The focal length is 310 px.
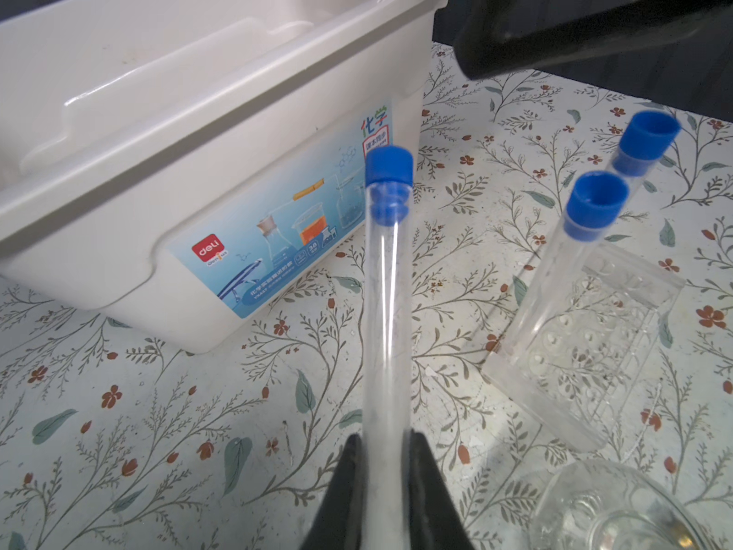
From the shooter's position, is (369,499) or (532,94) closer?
(369,499)

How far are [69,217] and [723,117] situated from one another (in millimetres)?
643

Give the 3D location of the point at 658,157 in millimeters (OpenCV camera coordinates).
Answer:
(109, -41, 109)

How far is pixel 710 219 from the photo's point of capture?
26.3 cm

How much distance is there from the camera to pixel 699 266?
0.24 m

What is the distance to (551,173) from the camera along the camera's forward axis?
320mm

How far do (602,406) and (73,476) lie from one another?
1.247 ft

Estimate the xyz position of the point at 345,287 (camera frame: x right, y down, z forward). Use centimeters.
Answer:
(-1.8, 1.1, 28.5)

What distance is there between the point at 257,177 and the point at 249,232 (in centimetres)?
3.8

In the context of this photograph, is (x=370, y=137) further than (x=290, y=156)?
Yes

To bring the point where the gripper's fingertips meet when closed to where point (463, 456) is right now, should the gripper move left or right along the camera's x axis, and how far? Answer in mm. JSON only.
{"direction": "right", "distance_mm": 61}

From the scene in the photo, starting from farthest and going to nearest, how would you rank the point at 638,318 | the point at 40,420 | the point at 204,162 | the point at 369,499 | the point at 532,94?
the point at 532,94 → the point at 40,420 → the point at 638,318 → the point at 204,162 → the point at 369,499

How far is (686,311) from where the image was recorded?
0.23 m

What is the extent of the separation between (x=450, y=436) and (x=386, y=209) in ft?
0.59

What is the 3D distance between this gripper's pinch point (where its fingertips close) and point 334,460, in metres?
0.14

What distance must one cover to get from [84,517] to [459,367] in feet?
0.91

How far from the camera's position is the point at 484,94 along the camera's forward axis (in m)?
0.41

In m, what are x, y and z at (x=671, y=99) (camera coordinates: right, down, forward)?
(0.413, -0.222, 0.391)

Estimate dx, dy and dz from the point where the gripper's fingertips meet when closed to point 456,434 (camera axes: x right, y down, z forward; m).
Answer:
(0.058, 0.052, 0.116)

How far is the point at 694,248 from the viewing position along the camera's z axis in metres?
0.25

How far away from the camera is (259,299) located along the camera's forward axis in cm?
26.5

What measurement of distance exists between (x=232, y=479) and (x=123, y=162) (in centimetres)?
19.5

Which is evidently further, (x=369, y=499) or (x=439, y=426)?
(x=439, y=426)

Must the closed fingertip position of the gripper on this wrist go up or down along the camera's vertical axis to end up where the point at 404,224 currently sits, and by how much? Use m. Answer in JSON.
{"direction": "up", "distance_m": 0.065}

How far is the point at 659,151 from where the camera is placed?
107 millimetres

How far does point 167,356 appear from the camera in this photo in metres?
0.28

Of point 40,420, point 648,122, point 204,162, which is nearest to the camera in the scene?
point 648,122
